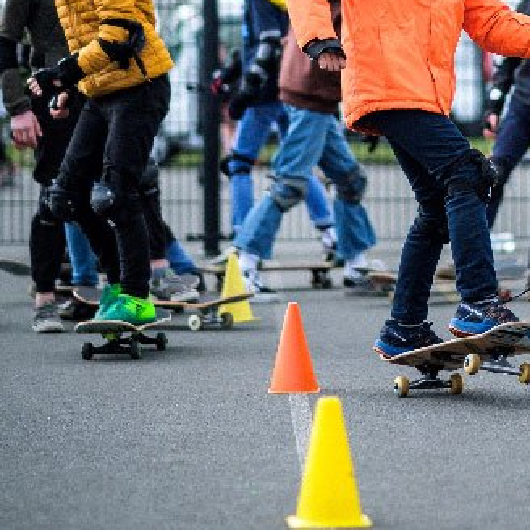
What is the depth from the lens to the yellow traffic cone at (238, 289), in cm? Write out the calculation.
Edges: (230, 254), (248, 323)
True size parallel to the image plane ≈ 32.3 cm
Apparent size = sqrt((248 - 230)^2 + (323 - 254)^2) = 71 px
Focal length ≈ 3000 px
Depth = focal length * true size / apparent size = 3000 * 32.3 / 71 = 1364.8 cm
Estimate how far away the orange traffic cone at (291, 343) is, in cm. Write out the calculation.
Edges: (294, 302), (294, 394)
True size parallel to the image plane ≈ 30.8 cm
Apparent size = 394 - 302 = 92 px
Depth = focal length * true size / apparent size = 3000 * 30.8 / 92 = 1004.3 cm
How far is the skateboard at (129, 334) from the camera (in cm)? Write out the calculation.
Edges: (75, 331), (170, 322)
True size parallel to the image plane ≈ 36.5 cm
Apparent size = sqrt((170 - 75)^2 + (331 - 322)^2) = 95 px
Depth = focal length * true size / apparent size = 3000 * 36.5 / 95 = 1152.6 cm
